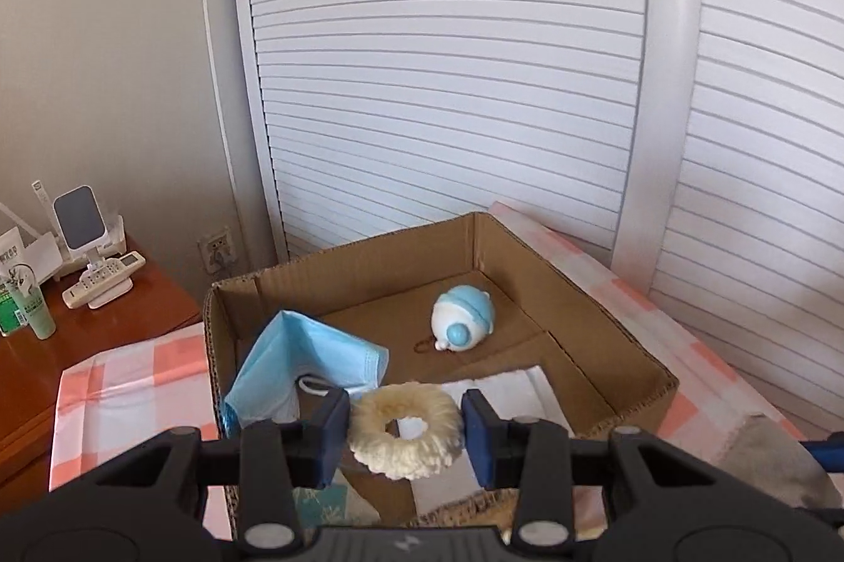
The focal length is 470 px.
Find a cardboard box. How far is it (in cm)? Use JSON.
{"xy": [378, 287], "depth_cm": 42.4}
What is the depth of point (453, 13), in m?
0.499
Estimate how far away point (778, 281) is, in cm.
35.1
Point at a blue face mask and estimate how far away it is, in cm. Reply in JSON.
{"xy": [294, 347], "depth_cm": 32.5}
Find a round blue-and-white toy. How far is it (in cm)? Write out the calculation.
Pixel: (462, 312)
Edge pixels: (462, 285), (462, 351)
Span in pixels = 351 - 285 = 66 px
True span: about 4.9 cm
Depth = focal length * true span / span in pixels = 470 * 4.9 / 66 = 34.9 cm
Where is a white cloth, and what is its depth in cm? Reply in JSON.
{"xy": [513, 394], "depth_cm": 31.1}
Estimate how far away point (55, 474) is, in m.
0.281
